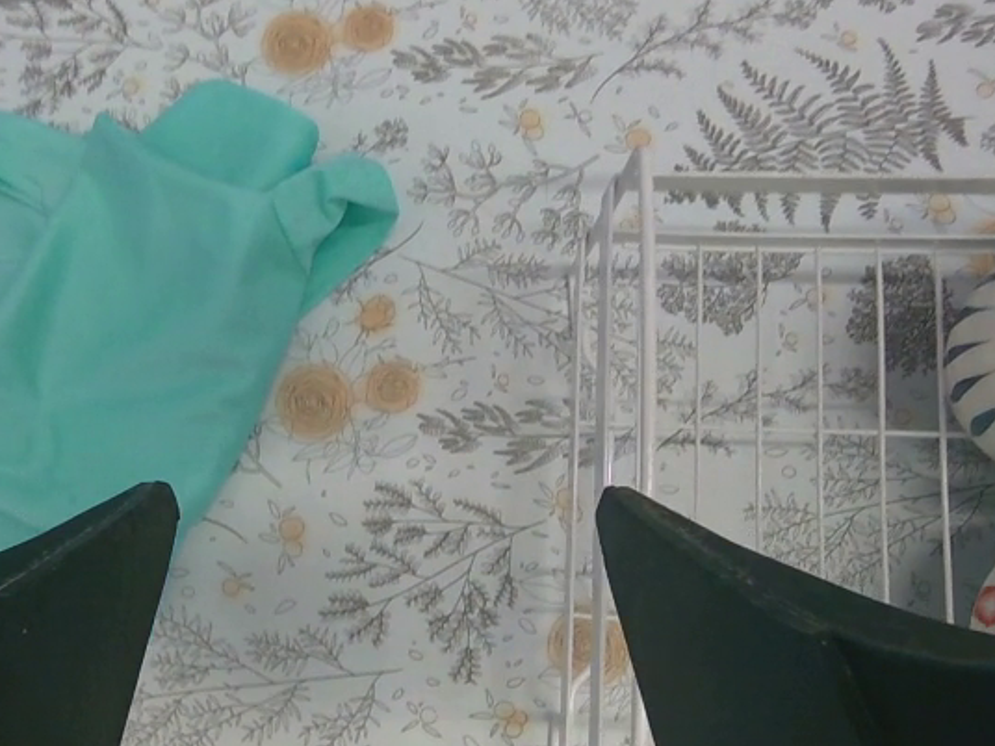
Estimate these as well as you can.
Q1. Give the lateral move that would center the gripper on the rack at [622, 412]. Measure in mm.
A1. 117 mm to the right

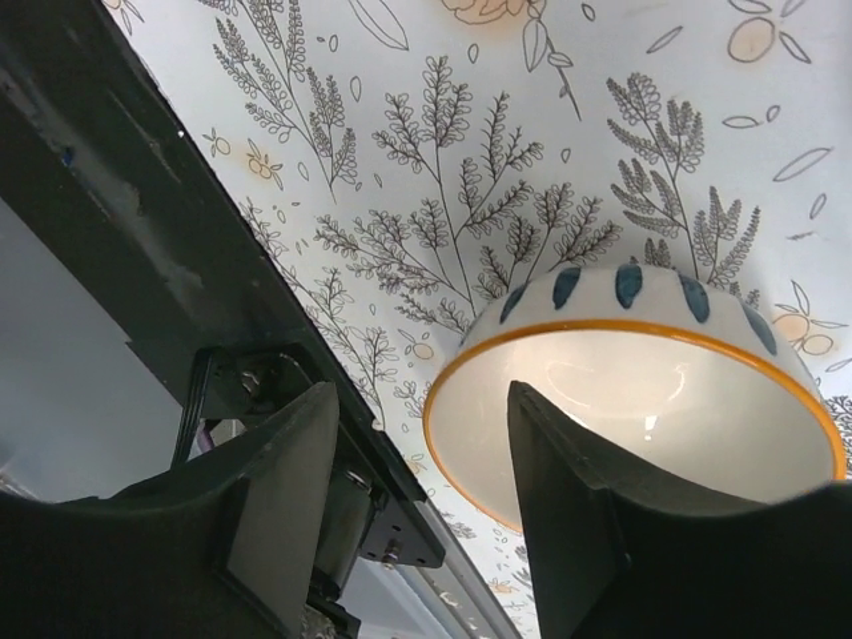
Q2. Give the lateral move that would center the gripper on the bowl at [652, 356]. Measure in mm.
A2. 82 mm to the right

